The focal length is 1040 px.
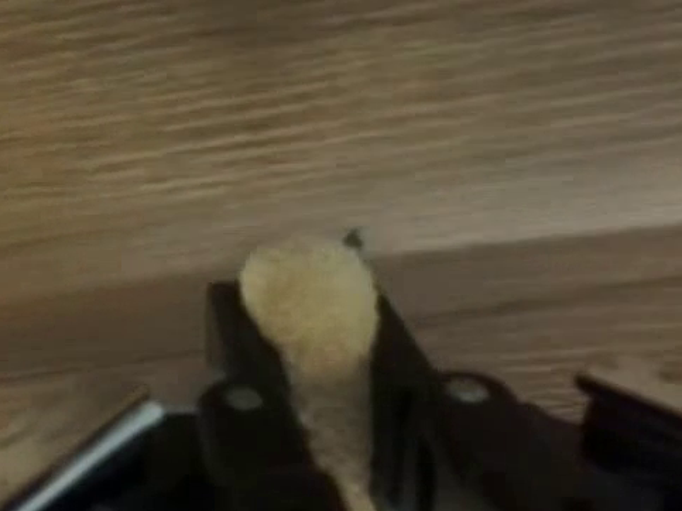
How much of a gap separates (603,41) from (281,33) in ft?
0.198

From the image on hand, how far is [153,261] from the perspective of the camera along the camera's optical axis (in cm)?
23.0

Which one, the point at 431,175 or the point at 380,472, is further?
the point at 431,175

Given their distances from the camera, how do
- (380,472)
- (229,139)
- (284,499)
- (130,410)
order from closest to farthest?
(284,499) → (130,410) → (380,472) → (229,139)

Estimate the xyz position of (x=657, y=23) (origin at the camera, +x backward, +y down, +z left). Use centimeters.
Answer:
(-20.7, -4.3, -5.7)

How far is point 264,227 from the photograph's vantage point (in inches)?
8.93

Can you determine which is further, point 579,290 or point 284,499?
point 579,290

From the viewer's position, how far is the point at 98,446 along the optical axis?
114mm

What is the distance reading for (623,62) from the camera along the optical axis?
0.691 feet

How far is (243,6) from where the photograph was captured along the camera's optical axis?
0.199 meters

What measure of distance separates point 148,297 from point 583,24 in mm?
107

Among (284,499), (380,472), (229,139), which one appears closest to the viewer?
(284,499)

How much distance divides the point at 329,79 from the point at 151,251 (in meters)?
0.056

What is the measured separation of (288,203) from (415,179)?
27 millimetres

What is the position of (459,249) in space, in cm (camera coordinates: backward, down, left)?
(-23.2, -0.1, -2.5)

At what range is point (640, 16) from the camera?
0.206 meters

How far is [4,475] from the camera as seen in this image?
107mm

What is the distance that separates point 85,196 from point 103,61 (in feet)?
0.106

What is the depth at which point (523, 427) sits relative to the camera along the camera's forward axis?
0.400ft

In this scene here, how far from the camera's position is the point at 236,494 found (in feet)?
0.334

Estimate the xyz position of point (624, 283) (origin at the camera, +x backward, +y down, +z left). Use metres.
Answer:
(-0.240, 0.006, -0.060)

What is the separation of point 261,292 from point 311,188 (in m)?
0.071

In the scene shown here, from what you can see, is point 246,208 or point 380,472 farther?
point 246,208
